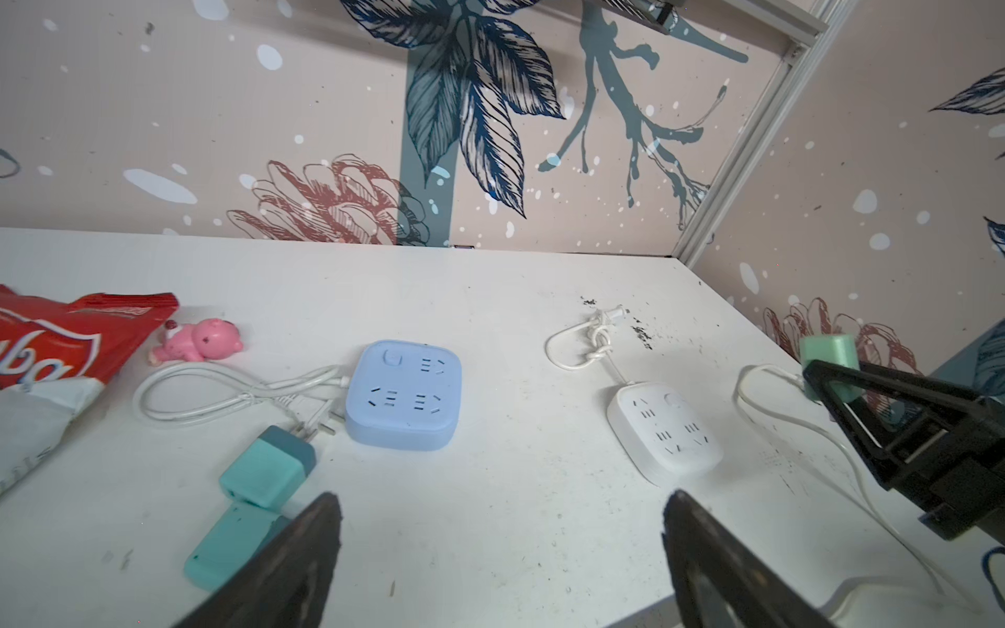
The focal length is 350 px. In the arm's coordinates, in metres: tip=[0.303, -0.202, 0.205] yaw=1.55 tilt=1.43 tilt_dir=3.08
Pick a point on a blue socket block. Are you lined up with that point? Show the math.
Blue socket block: pixel (403, 400)
Where the gripper would land if lowered vertically: below the image
Error right in the image ≈ -0.043 m
Error up in the image ≈ 0.162 m
Image right, in the arm's axes = (cos(yaw), sin(yaw)) = (cos(1.55), sin(1.55)) = (0.021, 1.000)
Image up, in the arm's axes = (-sin(yaw), cos(yaw)) = (-1.000, 0.021)
Move = error right × image right + error up × image up = -0.043 × (0.021, 1.000) + 0.162 × (-1.000, 0.021) = (-0.163, -0.040) m
Target = tip + move = (0.303, -0.202) + (-0.163, -0.040) = (0.140, -0.242) m
Length of the move = √((-0.163)² + (-0.040)²) = 0.168 m
Lined up (within 0.02 m)? 0.168 ≥ 0.02, so no
